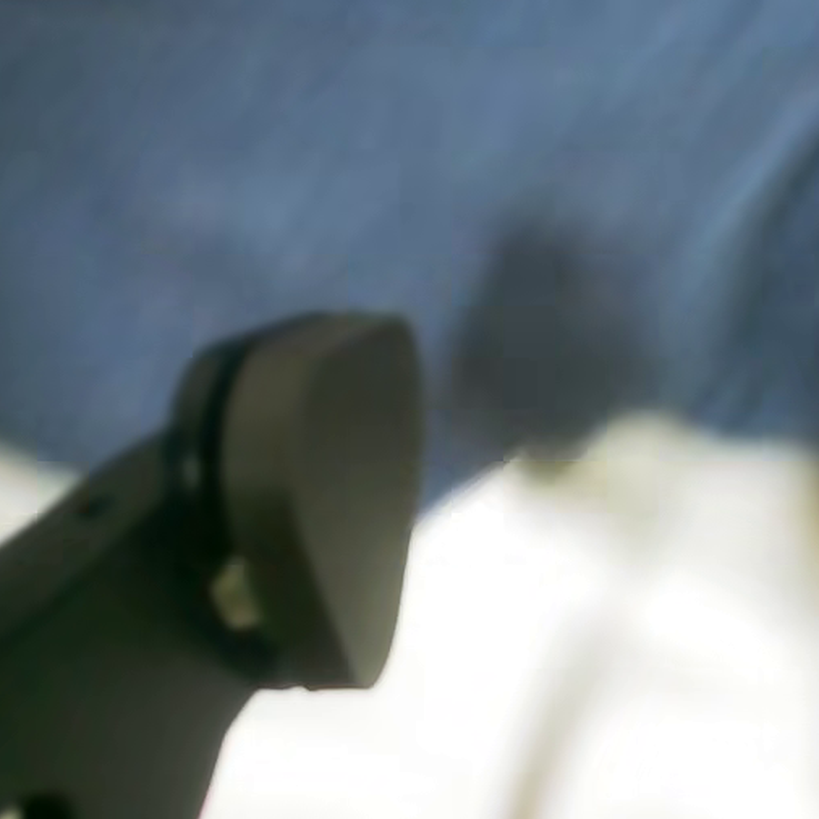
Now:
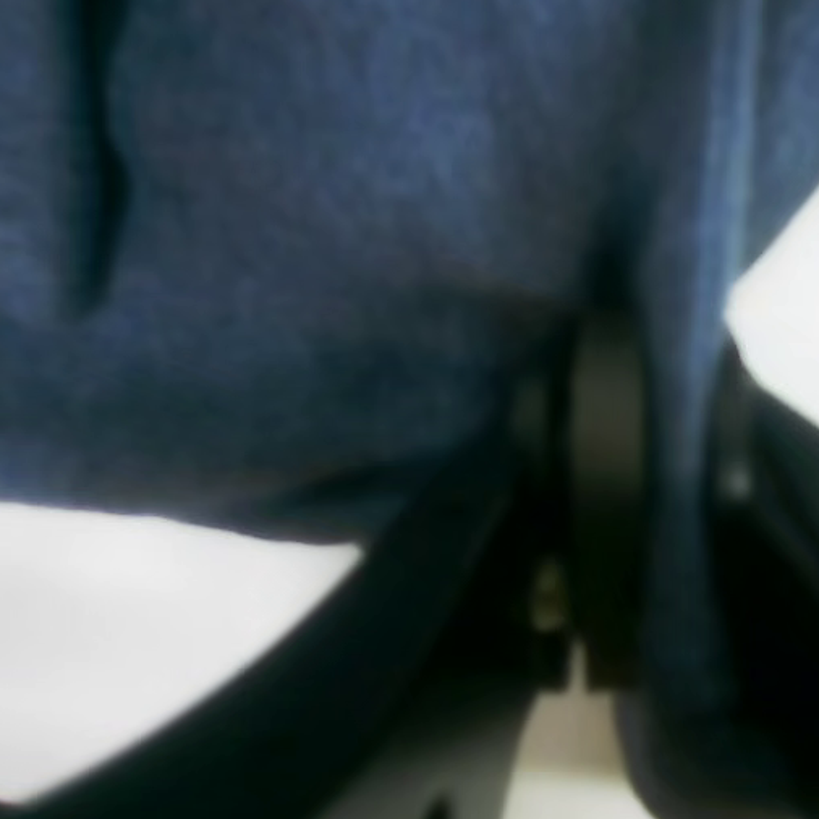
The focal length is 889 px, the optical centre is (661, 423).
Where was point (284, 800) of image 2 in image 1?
on the gripper
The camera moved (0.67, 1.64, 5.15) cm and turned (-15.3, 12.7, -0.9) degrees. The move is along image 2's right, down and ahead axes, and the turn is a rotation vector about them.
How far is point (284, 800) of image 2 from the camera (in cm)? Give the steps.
Match in image 1: it moves with the camera, so can't triangulate
Depth ≈ 5.2 cm
